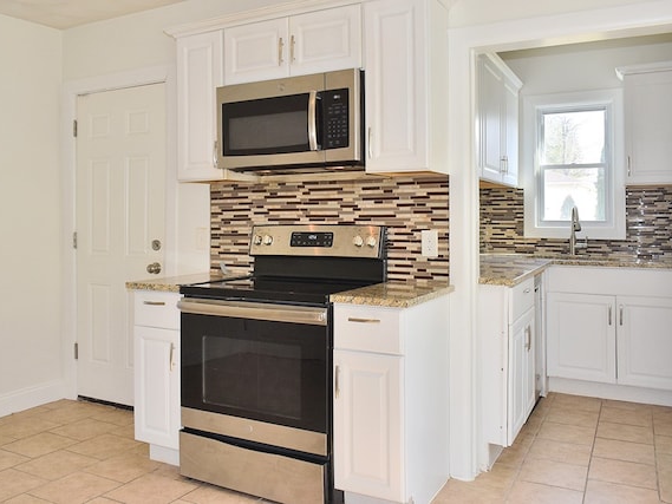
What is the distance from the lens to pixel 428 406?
252cm

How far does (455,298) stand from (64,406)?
2571mm

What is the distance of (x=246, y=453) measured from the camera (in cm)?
258

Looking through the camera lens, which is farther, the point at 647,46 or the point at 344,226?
the point at 647,46

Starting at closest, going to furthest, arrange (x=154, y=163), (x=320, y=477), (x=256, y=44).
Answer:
(x=320, y=477), (x=256, y=44), (x=154, y=163)

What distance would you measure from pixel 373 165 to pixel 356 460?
119 centimetres

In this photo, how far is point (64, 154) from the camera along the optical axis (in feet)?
12.9

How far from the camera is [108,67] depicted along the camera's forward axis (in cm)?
376

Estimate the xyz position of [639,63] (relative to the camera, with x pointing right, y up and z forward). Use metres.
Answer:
(2.09, 1.30, 4.26)

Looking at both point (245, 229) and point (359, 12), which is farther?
point (245, 229)

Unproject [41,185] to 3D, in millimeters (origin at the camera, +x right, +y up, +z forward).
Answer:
(-1843, 415, 3868)

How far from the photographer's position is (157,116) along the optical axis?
11.7 ft

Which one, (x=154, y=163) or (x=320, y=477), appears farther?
(x=154, y=163)

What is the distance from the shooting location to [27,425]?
3486 millimetres

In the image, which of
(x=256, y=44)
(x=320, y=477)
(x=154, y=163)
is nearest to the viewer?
(x=320, y=477)

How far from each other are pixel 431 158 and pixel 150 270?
6.19 ft

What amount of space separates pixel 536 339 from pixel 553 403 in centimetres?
52

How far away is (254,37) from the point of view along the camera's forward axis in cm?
287

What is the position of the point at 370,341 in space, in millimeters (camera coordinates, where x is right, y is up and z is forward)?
(127, -334, 2303)

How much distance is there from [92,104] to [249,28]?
1.50 m

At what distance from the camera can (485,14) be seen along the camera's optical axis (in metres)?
2.69

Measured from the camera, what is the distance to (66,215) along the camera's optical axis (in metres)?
3.95

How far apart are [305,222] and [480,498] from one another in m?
1.51
